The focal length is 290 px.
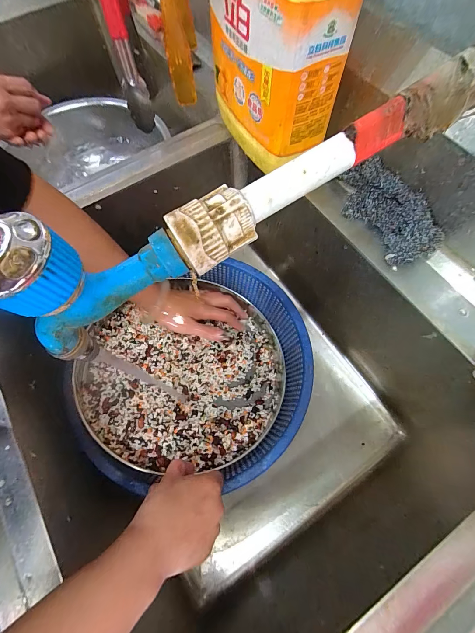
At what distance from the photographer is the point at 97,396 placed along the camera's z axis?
405 millimetres

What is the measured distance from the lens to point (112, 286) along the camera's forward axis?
0.15 metres

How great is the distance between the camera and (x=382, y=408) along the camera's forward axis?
0.49 meters

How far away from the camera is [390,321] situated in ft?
1.20

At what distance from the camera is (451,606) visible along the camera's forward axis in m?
0.22

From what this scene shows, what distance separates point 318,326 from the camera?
0.54m

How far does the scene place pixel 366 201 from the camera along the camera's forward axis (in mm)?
342

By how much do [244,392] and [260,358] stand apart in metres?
0.07

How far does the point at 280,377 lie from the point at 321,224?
24.8 cm

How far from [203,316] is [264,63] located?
0.30 m

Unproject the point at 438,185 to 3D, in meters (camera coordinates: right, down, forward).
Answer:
(0.209, -0.137, 0.302)

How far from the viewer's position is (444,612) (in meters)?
0.21

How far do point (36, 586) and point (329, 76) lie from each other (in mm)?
512

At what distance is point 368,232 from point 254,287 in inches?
7.37

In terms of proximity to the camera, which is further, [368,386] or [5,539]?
[368,386]

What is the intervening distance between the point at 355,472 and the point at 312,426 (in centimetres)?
9.0

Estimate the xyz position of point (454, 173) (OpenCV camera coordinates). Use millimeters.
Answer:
(212, -140, 283)

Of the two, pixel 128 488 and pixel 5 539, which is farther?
pixel 128 488

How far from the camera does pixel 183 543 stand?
0.823 ft

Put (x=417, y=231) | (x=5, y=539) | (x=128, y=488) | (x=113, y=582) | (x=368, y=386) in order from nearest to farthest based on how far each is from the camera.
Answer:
(x=113, y=582) < (x=5, y=539) < (x=417, y=231) < (x=128, y=488) < (x=368, y=386)

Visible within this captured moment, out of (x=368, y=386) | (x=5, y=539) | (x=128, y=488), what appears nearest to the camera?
(x=5, y=539)

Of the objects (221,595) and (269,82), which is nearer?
(269,82)

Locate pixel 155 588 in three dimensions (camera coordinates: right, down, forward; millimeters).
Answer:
(-66, 217, 230)
